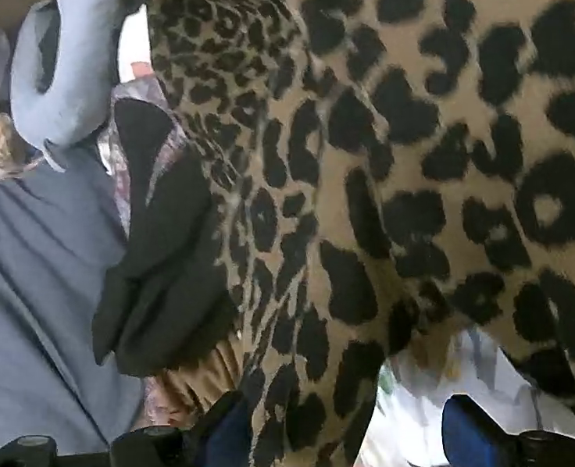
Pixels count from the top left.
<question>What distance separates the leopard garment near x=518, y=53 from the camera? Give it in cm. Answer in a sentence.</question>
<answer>From the lens, the leopard garment near x=518, y=53 is about 11.6 cm away.</answer>
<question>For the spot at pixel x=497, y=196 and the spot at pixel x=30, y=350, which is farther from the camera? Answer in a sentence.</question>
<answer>Between the spot at pixel x=497, y=196 and the spot at pixel x=30, y=350, the object deeper in the scene is the spot at pixel x=30, y=350.</answer>
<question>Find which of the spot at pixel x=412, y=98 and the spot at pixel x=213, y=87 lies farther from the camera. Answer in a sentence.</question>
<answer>Of the spot at pixel x=412, y=98 and the spot at pixel x=213, y=87, the more remote from the camera is the spot at pixel x=213, y=87.</answer>
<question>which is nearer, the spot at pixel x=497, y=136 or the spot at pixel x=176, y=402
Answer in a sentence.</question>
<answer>Looking at the spot at pixel x=497, y=136 and the spot at pixel x=176, y=402, the camera sits closer to the spot at pixel x=497, y=136.</answer>
